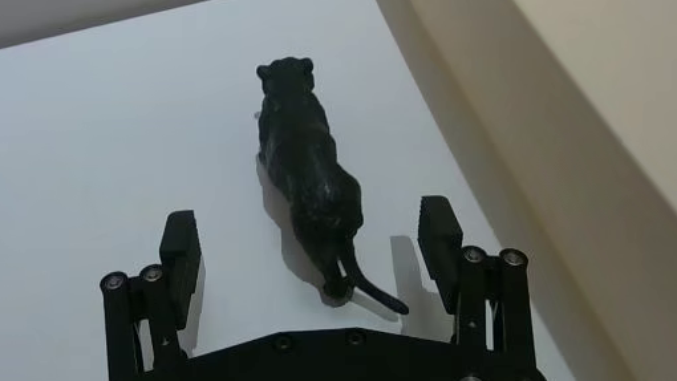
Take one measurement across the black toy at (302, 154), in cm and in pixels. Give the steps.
Actual size ≈ 9.0 cm
Endpoints: (268, 65), (354, 288)
Size in the image = √((354 − 268)² + (288 − 65)²) = 239 px
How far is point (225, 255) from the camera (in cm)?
19.7
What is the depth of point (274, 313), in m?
0.186
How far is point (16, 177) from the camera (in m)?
0.210
